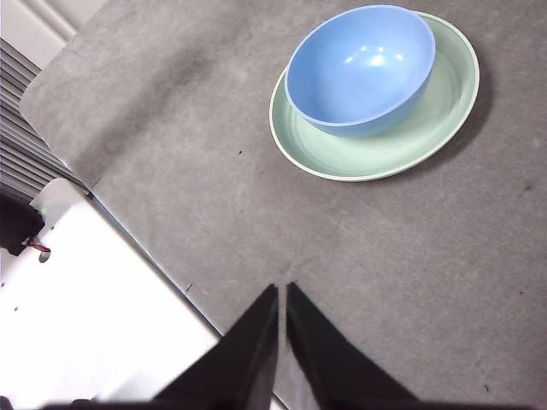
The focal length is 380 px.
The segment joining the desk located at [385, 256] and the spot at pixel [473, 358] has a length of 9.6 centimeters.
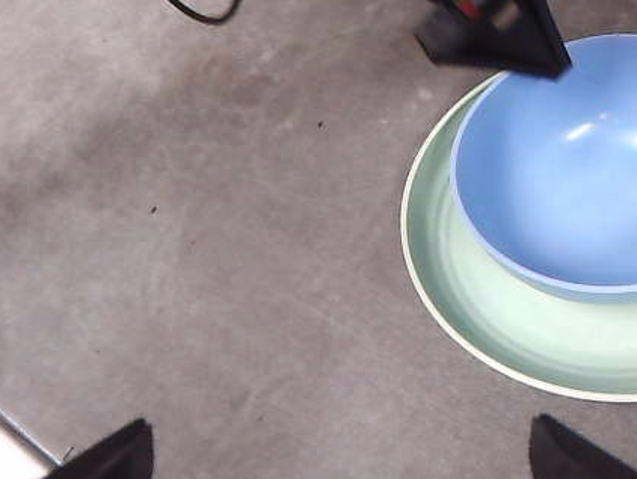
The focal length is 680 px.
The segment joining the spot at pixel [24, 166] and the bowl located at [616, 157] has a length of 40.0 centimeters.
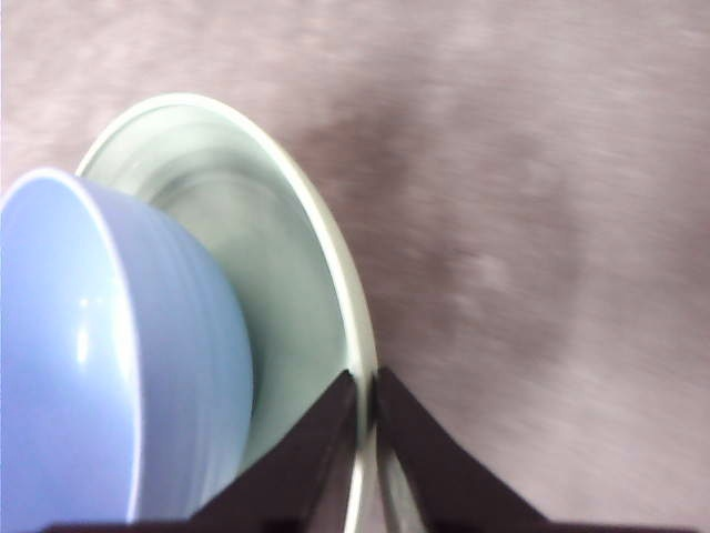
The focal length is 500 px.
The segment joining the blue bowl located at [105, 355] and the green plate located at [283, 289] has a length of 8.3 centimeters.
